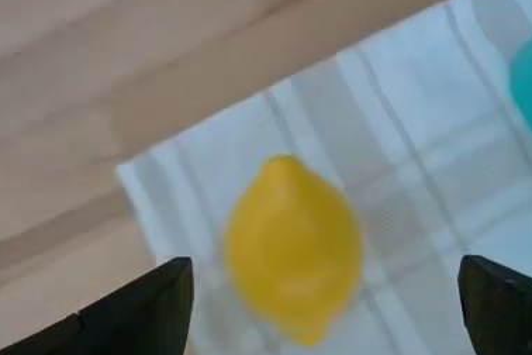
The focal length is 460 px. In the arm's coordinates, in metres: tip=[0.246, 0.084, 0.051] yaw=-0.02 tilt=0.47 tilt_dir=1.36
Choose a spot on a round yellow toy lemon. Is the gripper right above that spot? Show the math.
Round yellow toy lemon: pixel (292, 237)
Where the gripper would land: (302, 273)
Offset right in the picture ≈ -0.003 m
Offset up in the picture ≈ 0.010 m
Picture right, in the arm's axes = (cos(yaw), sin(yaw)) = (cos(-0.02), sin(-0.02)) = (1.000, -0.020)
Picture up, in the arm's axes = (-sin(yaw), cos(yaw)) = (0.020, 1.000)
Move = offset right * picture right + offset up * picture up = -0.003 * (1.000, -0.020) + 0.010 * (0.020, 1.000) = (-0.003, 0.010) m
Goal = tip + move = (0.246, 0.084) + (-0.003, 0.010) = (0.243, 0.094) m
Length of the move = sqrt((-0.003)^2 + 0.010^2) = 0.010 m
Lined up (within 0.02 m)? 0.010 < 0.02, so yes
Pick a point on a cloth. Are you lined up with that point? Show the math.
Cloth: pixel (399, 120)
Where the gripper would land: (302, 273)
Offset right in the picture ≈ 0.043 m
Offset up in the picture ≈ 0.054 m
Picture right, in the arm's axes = (cos(yaw), sin(yaw)) = (cos(-0.02), sin(-0.02)) = (1.000, -0.020)
Picture up, in the arm's axes = (-sin(yaw), cos(yaw)) = (0.020, 1.000)
Move = offset right * picture right + offset up * picture up = 0.043 * (1.000, -0.020) + 0.054 * (0.020, 1.000) = (0.044, 0.053) m
Goal = tip + move = (0.246, 0.084) + (0.044, 0.053) = (0.290, 0.137) m
Length of the move = sqrt(0.044^2 + 0.053^2) = 0.069 m
Lined up (within 0.02 m)? 0.069 >= 0.02, so no
